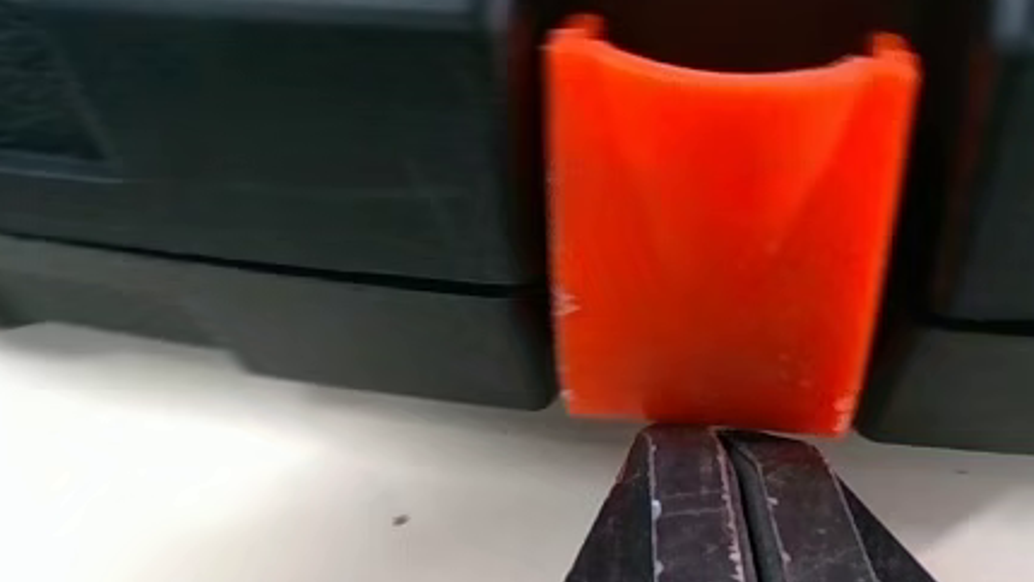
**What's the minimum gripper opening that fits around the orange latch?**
about 2.7cm

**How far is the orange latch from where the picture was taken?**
about 7.2cm

